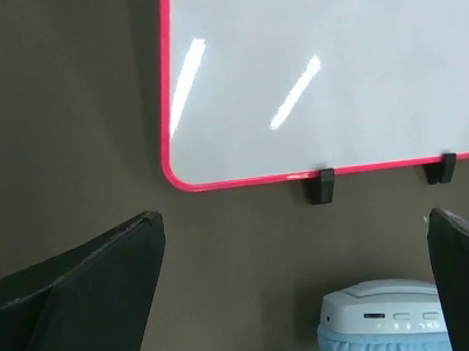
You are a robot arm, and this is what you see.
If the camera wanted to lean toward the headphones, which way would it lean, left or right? right
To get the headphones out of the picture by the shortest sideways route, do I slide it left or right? right
